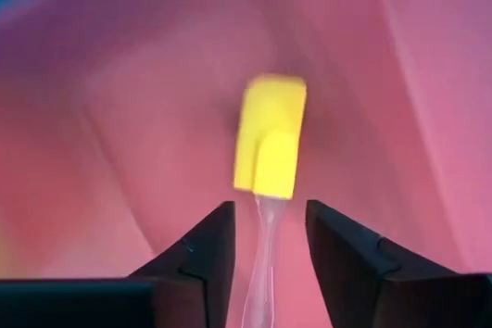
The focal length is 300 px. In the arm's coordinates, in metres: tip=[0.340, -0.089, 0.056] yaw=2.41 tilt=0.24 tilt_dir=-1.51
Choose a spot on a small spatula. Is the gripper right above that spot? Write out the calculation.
Small spatula: at (269, 139)
Going straight down, the gripper lands at: (283, 187)
Error right in the image ≈ -0.007 m
Error up in the image ≈ 0.023 m
Image right, in the arm's axes = (cos(yaw), sin(yaw)) = (cos(2.41), sin(2.41)) = (-0.744, 0.668)
Image up, in the arm's axes = (-sin(yaw), cos(yaw)) = (-0.668, -0.744)
Move = error right × image right + error up × image up = -0.007 × (-0.744, 0.668) + 0.023 × (-0.668, -0.744) = (-0.010, -0.022) m
Goal = tip + move = (0.340, -0.089) + (-0.010, -0.022) = (0.330, -0.111) m
Distance to move = √((-0.010)² + (-0.022)²) = 0.024 m
Lined up (within 0.02 m)? 0.024 ≥ 0.02, so no
